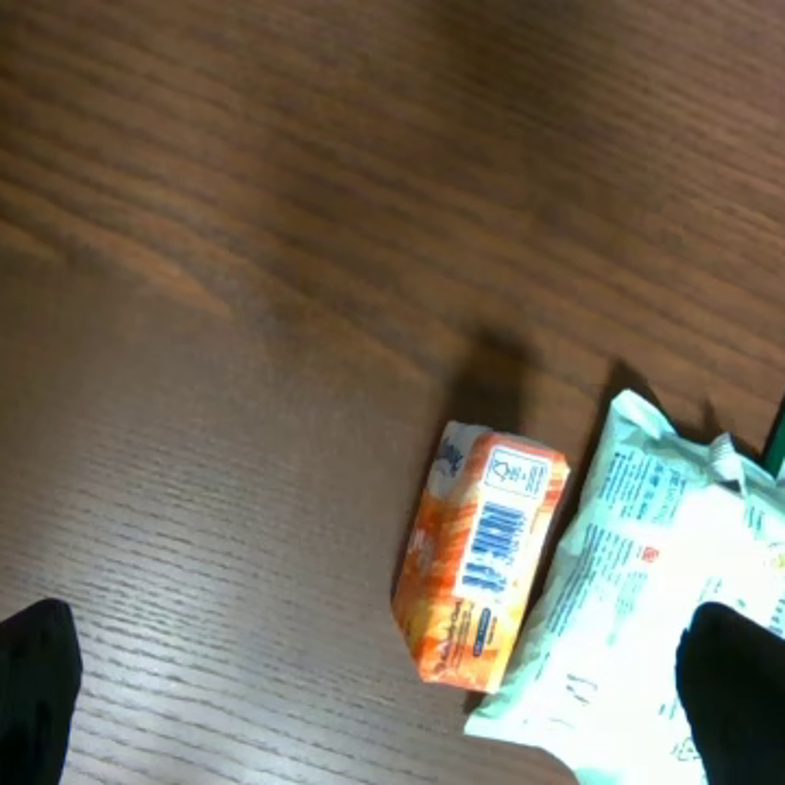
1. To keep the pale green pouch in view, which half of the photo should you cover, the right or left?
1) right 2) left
2
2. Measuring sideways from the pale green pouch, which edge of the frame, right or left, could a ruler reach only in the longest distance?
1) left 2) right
1
